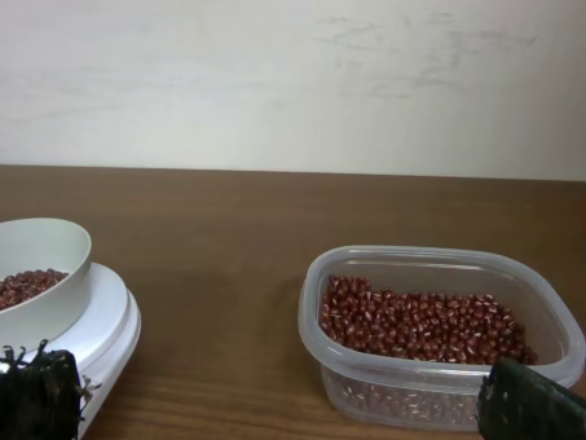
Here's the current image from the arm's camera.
Find the depth of the surface at (105, 113). Measure in centimetres. A rough figure will do. 61 cm.
i need the depth for the surface at (179, 293)
Measure in centimetres. A rough figure will do. 38 cm.
Farther one, the surface at (153, 403) or the surface at (396, 77)? The surface at (396, 77).
The surface at (255, 21) vs the surface at (414, 369): is the first one nearer the camera? (Y/N) N.
Checking: how far is the surface at (216, 143) from my camera right now (centimetres)? A rough figure will do. 62 cm.
